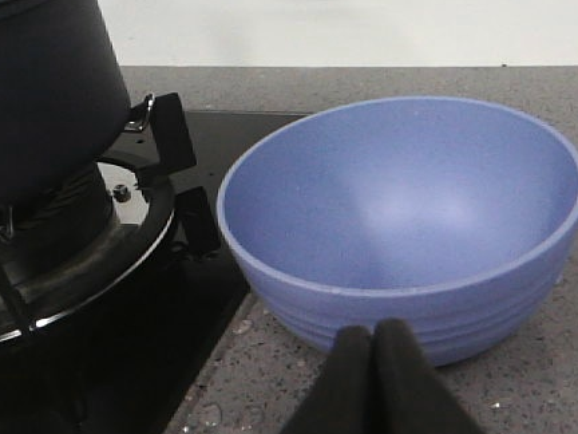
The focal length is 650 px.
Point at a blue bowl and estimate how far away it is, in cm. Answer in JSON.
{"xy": [400, 225], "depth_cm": 33.1}
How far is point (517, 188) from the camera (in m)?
0.30
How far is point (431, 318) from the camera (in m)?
0.21
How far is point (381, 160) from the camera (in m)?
0.33
